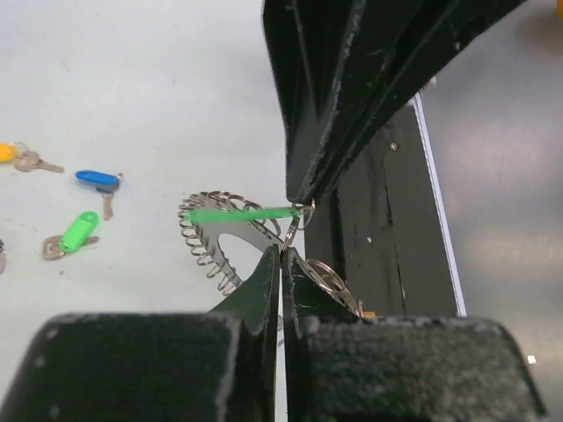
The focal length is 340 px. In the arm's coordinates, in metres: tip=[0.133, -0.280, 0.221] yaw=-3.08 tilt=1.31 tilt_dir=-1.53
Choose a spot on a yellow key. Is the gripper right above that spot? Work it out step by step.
Yellow key: at (9, 149)
Going straight down, the gripper lands at: (265, 320)
Error right in the picture ≈ -0.292 m
Error up in the picture ≈ 0.178 m
Picture right, in the arm's axes = (cos(yaw), sin(yaw)) = (cos(-3.08), sin(-3.08)) = (-0.998, -0.062)
Picture up, in the arm's axes = (-sin(yaw), cos(yaw)) = (0.062, -0.998)
Move = error right · picture right + error up · picture up = -0.292 · (-0.998, -0.062) + 0.178 · (0.062, -0.998) = (0.302, -0.160) m
Goal = tip + move = (0.133, -0.280) + (0.302, -0.160) = (0.435, -0.440) m
Length of the move = √(0.302² + (-0.160)²) = 0.342 m
Lined up (within 0.02 m)? 0.342 ≥ 0.02, so no
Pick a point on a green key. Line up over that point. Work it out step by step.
Green key: at (79, 232)
Going straight down, the gripper lands at: (265, 320)
Error right in the picture ≈ -0.194 m
Error up in the picture ≈ 0.084 m
Picture right, in the arm's axes = (cos(yaw), sin(yaw)) = (cos(-3.08), sin(-3.08)) = (-0.998, -0.062)
Picture up, in the arm's axes = (-sin(yaw), cos(yaw)) = (0.062, -0.998)
Move = error right · picture right + error up · picture up = -0.194 · (-0.998, -0.062) + 0.084 · (0.062, -0.998) = (0.199, -0.072) m
Goal = tip + move = (0.133, -0.280) + (0.199, -0.072) = (0.332, -0.352) m
Length of the move = √(0.199² + (-0.072)²) = 0.212 m
Already lined up (within 0.02 m)? 0.212 ≥ 0.02, so no
